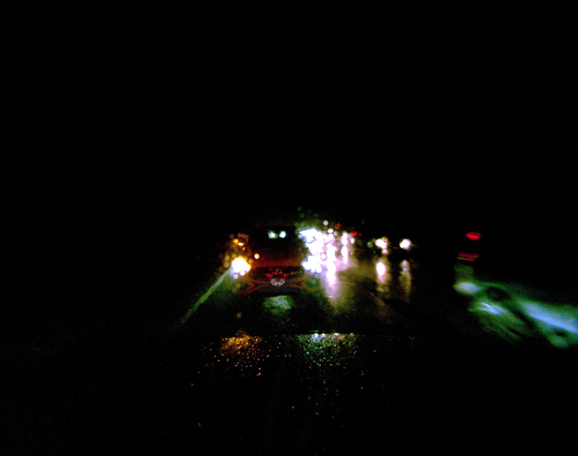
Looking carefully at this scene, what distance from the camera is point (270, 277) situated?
3.78 metres

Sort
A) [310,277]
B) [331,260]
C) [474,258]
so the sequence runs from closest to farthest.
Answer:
[474,258], [310,277], [331,260]

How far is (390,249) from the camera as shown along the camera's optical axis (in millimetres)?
10669

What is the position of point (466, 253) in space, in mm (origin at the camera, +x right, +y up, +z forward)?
(2471, -319, 2845)

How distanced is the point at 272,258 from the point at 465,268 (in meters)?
3.16

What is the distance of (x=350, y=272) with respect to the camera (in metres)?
7.55

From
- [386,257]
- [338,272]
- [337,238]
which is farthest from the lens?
[337,238]

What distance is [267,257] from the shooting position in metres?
4.38

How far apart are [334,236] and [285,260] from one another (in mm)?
17142

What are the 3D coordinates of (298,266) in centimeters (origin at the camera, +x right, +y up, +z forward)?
(17, -72, 400)

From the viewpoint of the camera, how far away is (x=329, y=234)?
2130 cm

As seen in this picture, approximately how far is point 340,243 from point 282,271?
1753 centimetres

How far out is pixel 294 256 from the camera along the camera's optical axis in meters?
4.44

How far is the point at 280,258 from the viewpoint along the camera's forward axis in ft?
14.0

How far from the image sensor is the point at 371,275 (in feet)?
21.9

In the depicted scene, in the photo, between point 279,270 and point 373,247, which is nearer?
point 279,270

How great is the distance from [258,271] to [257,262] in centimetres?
33

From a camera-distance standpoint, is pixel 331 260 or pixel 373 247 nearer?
pixel 331 260

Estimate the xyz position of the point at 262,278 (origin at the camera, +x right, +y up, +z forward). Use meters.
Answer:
(-0.51, -0.88, 3.74)

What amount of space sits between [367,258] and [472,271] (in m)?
8.25

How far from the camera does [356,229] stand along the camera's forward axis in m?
66.6

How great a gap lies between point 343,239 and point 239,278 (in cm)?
1770

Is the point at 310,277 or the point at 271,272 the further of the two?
the point at 310,277
